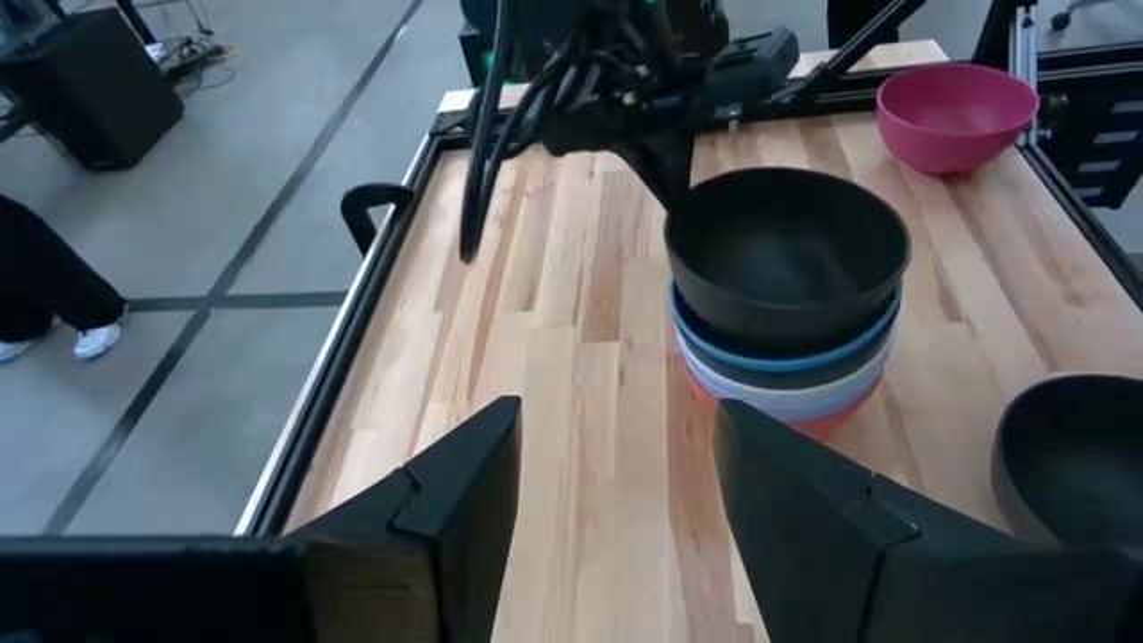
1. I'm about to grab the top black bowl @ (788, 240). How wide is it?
14.1 cm
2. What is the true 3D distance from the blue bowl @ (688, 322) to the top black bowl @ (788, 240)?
9.9 cm
